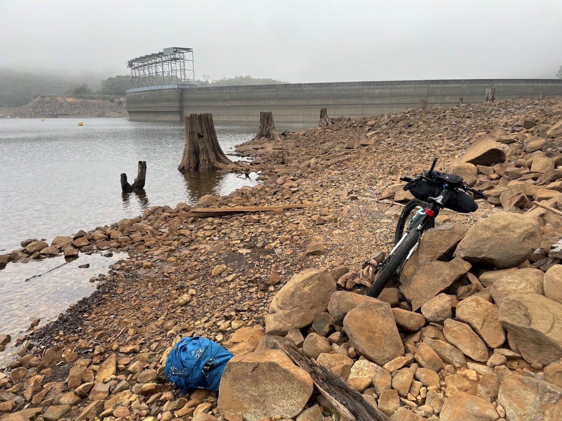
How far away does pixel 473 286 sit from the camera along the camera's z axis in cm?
319

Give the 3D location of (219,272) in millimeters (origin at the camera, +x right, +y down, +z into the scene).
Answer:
(-928, 928, 5398)

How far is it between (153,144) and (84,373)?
27500mm

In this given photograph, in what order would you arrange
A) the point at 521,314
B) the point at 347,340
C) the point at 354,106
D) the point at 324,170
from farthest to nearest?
the point at 354,106, the point at 324,170, the point at 347,340, the point at 521,314

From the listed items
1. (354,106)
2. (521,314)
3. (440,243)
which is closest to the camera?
(521,314)

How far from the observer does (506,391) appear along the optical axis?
6.77ft

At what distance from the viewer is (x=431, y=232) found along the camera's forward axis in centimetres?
382

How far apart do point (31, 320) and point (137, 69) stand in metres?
84.9

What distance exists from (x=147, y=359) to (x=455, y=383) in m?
2.84

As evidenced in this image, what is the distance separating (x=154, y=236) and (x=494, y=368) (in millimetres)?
6668

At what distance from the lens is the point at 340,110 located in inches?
1850

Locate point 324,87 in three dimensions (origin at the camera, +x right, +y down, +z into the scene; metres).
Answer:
(5.73, -16.16, 47.09)

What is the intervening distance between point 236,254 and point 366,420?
4174mm

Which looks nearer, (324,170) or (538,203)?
(538,203)

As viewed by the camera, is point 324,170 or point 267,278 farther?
point 324,170

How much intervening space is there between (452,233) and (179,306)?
338 cm

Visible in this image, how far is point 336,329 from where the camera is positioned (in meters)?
3.25

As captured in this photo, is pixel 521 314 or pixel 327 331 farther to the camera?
pixel 327 331

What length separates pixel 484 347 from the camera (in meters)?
2.55

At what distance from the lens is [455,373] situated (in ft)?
7.99

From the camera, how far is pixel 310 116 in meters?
48.8

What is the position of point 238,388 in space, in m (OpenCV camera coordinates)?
(-0.31, 1.30, 2.62)

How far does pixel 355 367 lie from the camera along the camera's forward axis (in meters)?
2.65
